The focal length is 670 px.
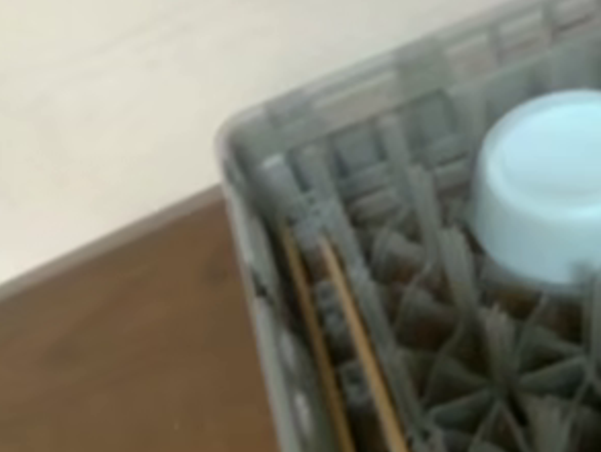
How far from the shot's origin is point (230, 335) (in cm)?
47.0

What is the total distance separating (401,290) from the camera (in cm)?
43.2

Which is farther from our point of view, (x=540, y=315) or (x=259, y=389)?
(x=259, y=389)

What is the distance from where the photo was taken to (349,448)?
0.365 metres

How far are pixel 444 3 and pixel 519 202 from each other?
23.5 cm

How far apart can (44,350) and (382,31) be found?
1.192 ft

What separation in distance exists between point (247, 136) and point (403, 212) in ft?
0.399

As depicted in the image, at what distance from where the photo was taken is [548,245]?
350mm

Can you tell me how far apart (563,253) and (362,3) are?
0.253 m

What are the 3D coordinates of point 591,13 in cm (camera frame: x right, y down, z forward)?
(19.8, -14.4, 46.3)

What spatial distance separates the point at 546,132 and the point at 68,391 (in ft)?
1.209

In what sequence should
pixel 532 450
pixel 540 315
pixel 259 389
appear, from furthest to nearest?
pixel 259 389, pixel 540 315, pixel 532 450

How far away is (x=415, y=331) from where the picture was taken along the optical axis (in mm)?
412

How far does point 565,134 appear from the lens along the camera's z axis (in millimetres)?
366

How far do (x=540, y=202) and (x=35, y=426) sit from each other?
0.372 metres

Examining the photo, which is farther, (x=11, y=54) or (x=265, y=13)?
(x=265, y=13)

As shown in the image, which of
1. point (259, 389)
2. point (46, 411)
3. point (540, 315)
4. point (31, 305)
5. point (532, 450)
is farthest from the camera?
point (31, 305)

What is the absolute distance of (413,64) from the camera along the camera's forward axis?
459 mm

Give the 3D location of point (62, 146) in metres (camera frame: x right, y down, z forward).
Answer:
(-0.182, -0.060, 0.507)

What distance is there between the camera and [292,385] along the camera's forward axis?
31.8 centimetres

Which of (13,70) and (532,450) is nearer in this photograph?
(532,450)

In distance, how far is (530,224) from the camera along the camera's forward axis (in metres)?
0.350

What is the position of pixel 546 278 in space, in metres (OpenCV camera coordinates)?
(0.133, 0.029, 0.363)
